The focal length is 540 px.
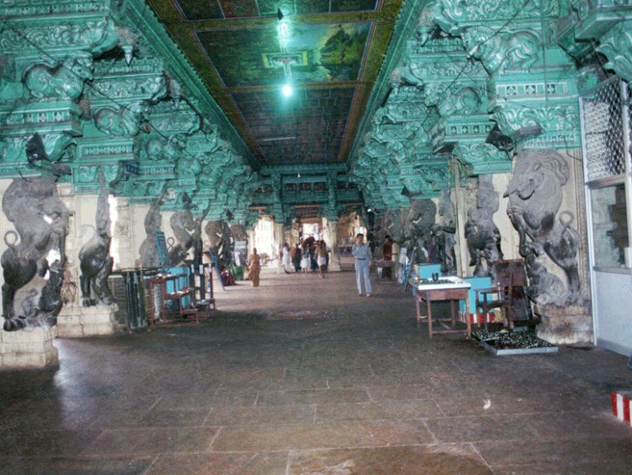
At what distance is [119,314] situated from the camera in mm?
9814

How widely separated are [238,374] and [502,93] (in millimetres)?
4719

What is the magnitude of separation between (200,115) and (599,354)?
8809 millimetres

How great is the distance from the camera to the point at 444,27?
6.71 metres

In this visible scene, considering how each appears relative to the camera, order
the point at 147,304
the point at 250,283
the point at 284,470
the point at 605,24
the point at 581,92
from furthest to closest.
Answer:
the point at 250,283
the point at 147,304
the point at 581,92
the point at 605,24
the point at 284,470

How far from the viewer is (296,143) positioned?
2002 centimetres

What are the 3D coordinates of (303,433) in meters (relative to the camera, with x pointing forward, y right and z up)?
(4.18, -0.10, -1.52)

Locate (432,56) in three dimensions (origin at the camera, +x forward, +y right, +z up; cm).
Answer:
(855, 184, 286)

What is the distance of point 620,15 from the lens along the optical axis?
4884 millimetres

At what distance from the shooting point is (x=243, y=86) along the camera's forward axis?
40.4 ft

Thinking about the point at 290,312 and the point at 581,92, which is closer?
the point at 581,92

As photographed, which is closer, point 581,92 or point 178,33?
point 581,92

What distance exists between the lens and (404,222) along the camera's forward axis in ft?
56.3

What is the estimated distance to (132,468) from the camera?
357 centimetres

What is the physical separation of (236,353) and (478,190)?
16.9 ft

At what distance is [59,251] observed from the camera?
283 inches

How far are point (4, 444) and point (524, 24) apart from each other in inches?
277

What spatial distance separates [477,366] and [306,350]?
7.84 feet

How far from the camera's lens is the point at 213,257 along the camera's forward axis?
61.6 feet

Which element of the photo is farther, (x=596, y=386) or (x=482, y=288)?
(x=482, y=288)

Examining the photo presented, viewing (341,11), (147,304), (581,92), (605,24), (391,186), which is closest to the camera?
(605,24)

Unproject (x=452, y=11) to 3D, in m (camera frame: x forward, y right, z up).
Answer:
(6.47, 1.63, 2.70)

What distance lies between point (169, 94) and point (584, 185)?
690cm
